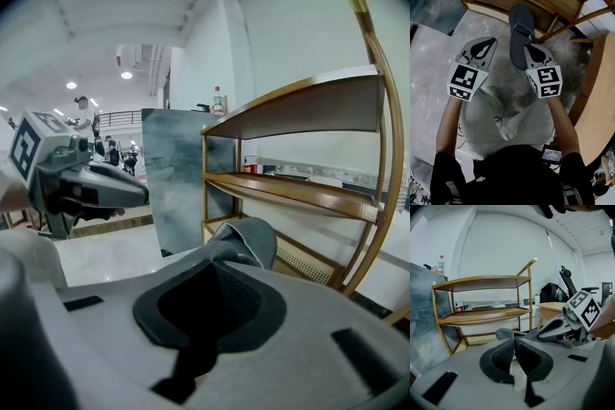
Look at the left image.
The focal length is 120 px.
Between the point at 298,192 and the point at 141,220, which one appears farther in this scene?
the point at 141,220

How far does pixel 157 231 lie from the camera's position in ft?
2.157

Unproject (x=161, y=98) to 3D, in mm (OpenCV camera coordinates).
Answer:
(-2022, -4720, 4271)

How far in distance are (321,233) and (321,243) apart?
47mm

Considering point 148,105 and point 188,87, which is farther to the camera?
point 148,105

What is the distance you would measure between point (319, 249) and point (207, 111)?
1082 mm

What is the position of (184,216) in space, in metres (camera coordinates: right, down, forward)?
(-0.120, 0.065, 0.693)

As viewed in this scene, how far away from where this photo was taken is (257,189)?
0.939ft

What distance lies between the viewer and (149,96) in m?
4.517

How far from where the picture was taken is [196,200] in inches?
27.39

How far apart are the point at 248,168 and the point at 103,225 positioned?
129.3cm

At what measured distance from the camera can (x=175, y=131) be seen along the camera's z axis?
1.799 ft

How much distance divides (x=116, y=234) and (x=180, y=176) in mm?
855

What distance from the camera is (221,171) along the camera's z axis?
70.8 cm

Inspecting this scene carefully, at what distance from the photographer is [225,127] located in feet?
1.455

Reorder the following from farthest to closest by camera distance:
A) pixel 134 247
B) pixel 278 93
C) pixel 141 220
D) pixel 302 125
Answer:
1. pixel 141 220
2. pixel 134 247
3. pixel 302 125
4. pixel 278 93

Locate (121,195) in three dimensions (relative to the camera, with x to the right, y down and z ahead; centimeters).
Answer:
(-9.0, -1.0, 12.0)

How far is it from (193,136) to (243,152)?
34.9 cm

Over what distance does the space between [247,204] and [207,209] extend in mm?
262

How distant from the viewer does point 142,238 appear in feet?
2.998

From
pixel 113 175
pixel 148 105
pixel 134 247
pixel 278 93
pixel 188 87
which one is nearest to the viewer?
pixel 113 175

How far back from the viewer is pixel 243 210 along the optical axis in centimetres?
81.3
